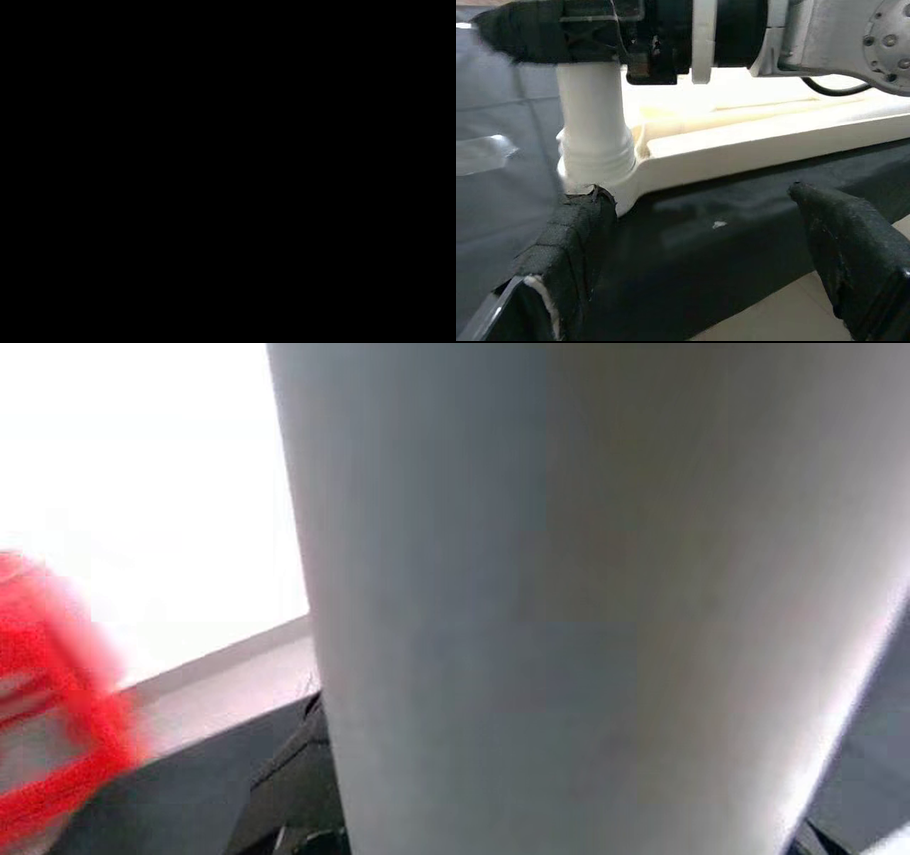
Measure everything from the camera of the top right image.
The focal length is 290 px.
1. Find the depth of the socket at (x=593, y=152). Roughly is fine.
roughly 18 centimeters
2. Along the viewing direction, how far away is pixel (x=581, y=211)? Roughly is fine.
roughly 8 centimeters
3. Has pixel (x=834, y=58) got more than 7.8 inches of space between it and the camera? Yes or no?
no
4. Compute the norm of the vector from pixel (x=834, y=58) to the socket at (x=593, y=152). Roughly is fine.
roughly 14 centimeters
